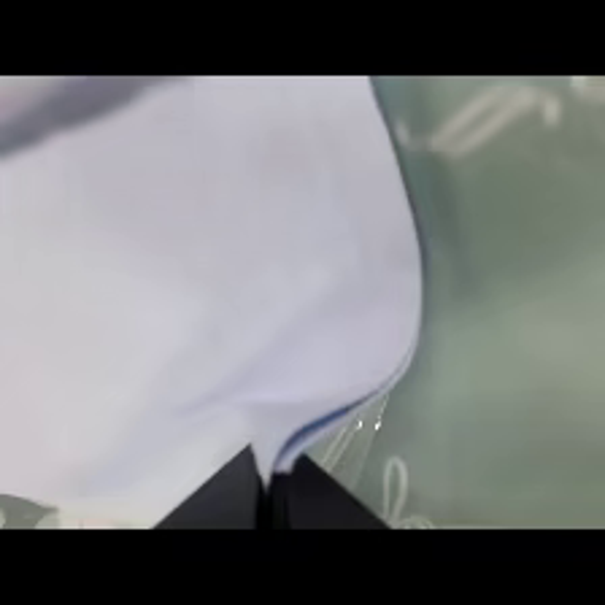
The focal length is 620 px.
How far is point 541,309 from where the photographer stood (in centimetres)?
16.0

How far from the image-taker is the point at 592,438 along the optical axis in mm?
174

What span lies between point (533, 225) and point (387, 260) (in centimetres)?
4.0

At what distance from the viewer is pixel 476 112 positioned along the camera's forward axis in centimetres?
14.3

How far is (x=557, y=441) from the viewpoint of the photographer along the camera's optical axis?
180 millimetres

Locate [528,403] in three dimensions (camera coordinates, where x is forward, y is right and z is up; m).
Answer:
(0.178, 0.076, -0.019)

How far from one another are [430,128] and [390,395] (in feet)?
0.287

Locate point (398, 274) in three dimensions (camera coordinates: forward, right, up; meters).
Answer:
(0.177, 0.039, 0.018)

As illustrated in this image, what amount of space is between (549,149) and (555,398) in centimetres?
7.0

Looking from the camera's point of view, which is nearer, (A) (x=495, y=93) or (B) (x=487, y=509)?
(A) (x=495, y=93)

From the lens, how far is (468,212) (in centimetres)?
15.6

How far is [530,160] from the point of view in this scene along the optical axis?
5.62 inches

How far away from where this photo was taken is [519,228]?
0.497ft

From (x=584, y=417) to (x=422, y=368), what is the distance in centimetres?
4.6

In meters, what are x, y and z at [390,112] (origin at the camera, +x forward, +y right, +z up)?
(0.153, 0.031, 0.055)

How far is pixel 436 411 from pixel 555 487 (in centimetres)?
4.1

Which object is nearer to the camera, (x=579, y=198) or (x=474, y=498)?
(x=579, y=198)

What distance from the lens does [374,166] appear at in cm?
16.2

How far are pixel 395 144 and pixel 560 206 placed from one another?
0.137 feet

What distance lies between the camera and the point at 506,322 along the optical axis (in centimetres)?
16.7
